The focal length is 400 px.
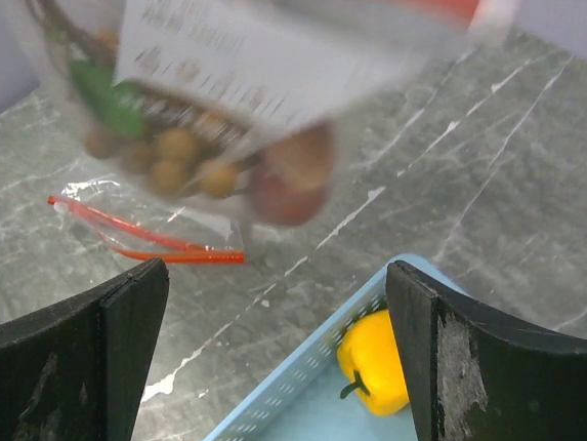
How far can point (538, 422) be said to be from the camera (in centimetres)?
6.4

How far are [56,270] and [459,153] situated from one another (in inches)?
18.89

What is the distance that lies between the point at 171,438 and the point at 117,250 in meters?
0.213

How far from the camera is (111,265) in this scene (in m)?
0.460

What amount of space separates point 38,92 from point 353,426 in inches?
25.17

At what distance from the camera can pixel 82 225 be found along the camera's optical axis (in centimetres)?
49.1

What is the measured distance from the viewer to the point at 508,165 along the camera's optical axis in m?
0.420

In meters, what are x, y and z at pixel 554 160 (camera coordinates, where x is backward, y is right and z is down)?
(-0.412, 0.269, -0.062)

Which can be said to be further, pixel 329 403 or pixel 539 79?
pixel 539 79

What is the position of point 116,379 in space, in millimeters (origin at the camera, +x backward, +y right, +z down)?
(-102, -45, 41)

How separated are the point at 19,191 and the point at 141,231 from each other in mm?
207

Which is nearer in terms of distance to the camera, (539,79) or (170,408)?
(170,408)

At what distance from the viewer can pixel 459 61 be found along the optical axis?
48.7cm

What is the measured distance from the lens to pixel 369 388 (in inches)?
11.73

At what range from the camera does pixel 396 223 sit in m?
0.416

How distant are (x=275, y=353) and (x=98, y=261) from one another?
0.237 m

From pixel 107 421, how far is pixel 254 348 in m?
0.305

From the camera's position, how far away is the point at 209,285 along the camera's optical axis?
42.6 centimetres

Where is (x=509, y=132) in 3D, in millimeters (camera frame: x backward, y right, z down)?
(-435, 235, -95)

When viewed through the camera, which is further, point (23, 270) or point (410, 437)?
point (23, 270)

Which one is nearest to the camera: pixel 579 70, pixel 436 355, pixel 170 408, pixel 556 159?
pixel 436 355

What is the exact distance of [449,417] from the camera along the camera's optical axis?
0.318ft

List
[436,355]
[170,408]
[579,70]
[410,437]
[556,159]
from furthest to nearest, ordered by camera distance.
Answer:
1. [579,70]
2. [556,159]
3. [170,408]
4. [410,437]
5. [436,355]
